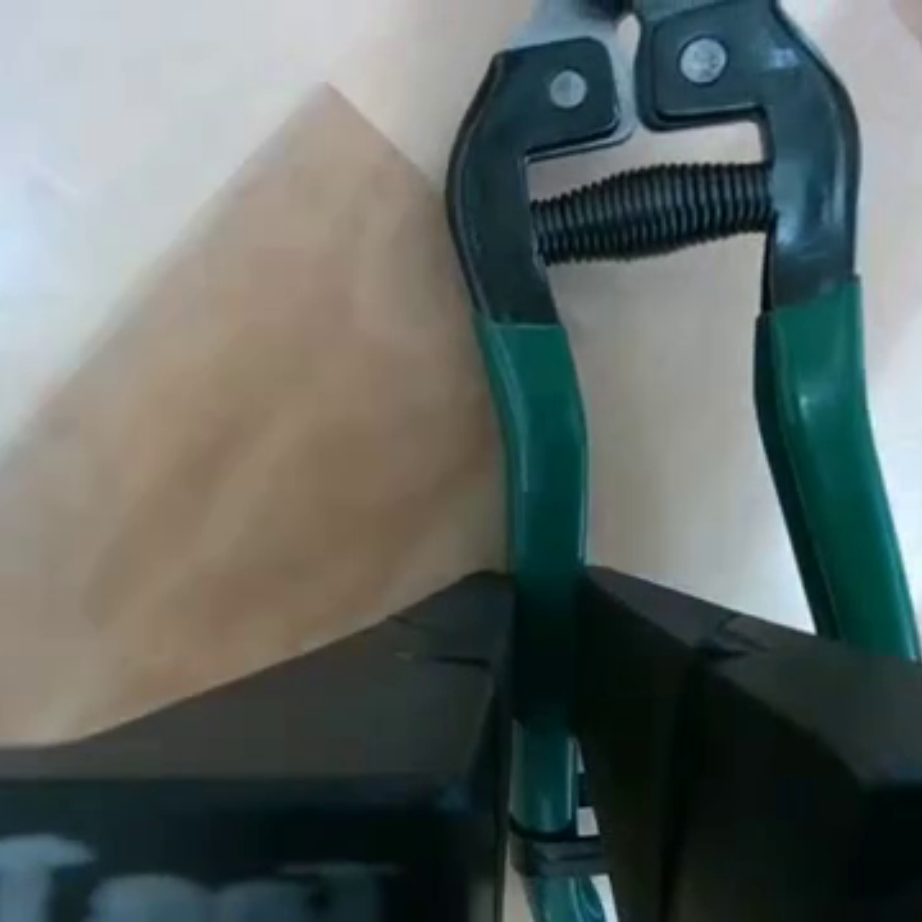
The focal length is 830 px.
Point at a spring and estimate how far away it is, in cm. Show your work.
Location: (654, 211)
Edge pixels: (535, 234), (766, 188)
Span in the image = √((766 - 535)² + (234 - 188)²) = 236 px
Real span ≈ 2.7 cm
Distance from the camera = focal length · real span / span in the image = 830 · 2.7 / 236 = 9.5 cm
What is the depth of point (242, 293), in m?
0.102
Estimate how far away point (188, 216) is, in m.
0.099
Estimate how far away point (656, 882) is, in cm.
7.1
